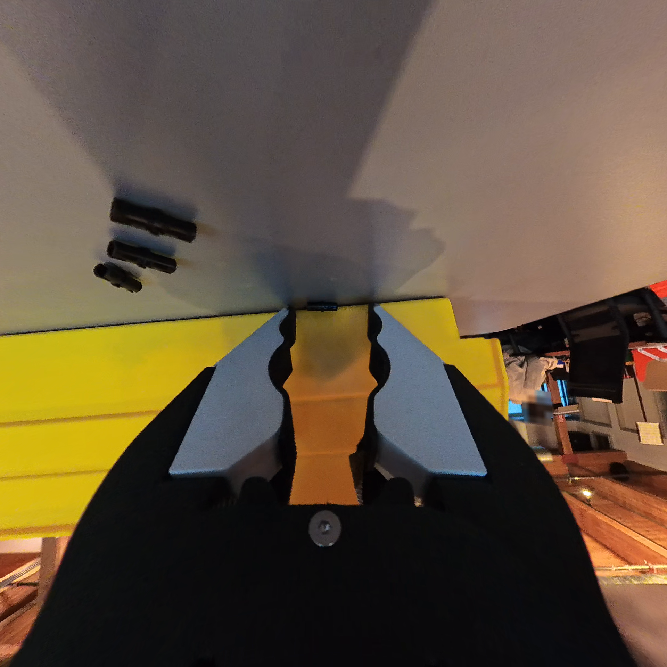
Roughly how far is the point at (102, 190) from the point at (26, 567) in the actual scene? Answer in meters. Somewhere around 6.241 m.
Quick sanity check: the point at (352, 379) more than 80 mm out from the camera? yes
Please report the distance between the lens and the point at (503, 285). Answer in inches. About 5.8 in.
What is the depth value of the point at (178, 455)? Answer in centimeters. Estimated at 6.7 cm.
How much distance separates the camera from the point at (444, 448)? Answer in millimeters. I'd say 68 mm.
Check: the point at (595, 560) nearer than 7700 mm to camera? yes
